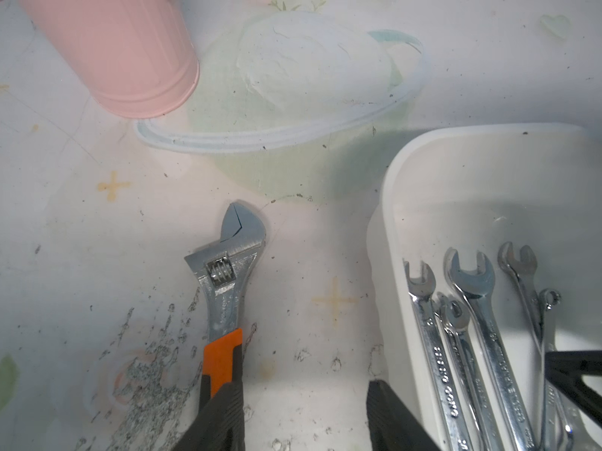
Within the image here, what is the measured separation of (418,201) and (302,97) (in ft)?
0.435

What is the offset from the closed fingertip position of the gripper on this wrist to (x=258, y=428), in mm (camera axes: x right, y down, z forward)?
(-27, 62, 58)

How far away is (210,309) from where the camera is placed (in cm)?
16.3

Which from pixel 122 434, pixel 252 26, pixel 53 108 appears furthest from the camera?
pixel 252 26

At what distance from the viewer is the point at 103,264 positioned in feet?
0.581

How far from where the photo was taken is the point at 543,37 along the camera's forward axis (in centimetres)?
28.2

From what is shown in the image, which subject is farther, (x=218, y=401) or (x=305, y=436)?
(x=305, y=436)

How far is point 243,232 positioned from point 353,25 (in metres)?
0.233

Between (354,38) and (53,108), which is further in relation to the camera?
(354,38)

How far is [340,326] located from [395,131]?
0.163 meters

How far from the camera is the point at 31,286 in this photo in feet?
0.557

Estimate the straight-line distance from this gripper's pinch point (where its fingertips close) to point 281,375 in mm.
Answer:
78

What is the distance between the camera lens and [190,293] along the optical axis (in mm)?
174

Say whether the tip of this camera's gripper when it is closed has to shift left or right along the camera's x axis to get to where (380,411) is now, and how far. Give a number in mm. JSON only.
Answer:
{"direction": "right", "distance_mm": 23}

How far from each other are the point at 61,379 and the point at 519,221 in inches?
13.60

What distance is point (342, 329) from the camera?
172 mm

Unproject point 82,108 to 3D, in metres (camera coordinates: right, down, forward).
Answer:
(-0.179, -0.090, 0.216)

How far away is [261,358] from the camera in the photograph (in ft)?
0.535

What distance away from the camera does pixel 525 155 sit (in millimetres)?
167

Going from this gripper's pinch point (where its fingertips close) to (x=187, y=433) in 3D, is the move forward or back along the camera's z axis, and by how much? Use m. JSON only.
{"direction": "back", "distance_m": 0.027}

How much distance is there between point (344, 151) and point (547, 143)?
13.1cm

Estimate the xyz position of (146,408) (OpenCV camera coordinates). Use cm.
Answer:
(-9.6, 10.6, 15.1)

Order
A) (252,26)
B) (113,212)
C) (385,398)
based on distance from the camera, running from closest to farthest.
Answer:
(385,398)
(113,212)
(252,26)

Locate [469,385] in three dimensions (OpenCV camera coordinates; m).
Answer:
(0.113, 0.101, 0.163)

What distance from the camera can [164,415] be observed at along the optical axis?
150 millimetres

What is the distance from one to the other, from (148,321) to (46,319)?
2.59 inches
